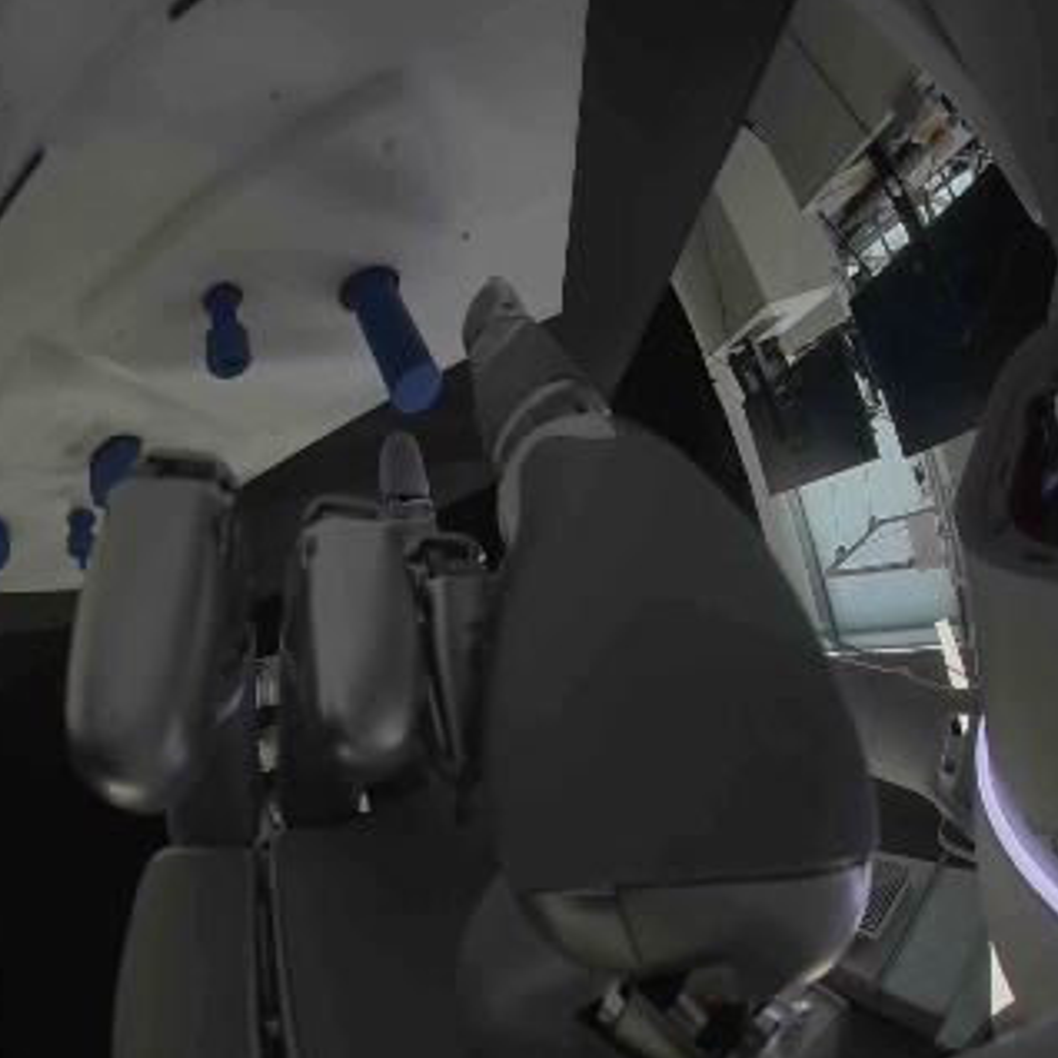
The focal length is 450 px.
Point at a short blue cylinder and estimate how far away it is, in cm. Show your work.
Pixel: (374, 297)
Endpoints: (360, 271), (428, 408)
Apparent size = sqrt((428 - 360)^2 + (408 - 271)^2) = 153 px
True size: about 4.5 cm
Distance from the camera = focal length * true size / apparent size = 450 * 4.5 / 153 = 13.2 cm
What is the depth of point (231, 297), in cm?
11.2
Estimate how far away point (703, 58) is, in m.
0.113
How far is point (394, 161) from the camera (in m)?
0.106
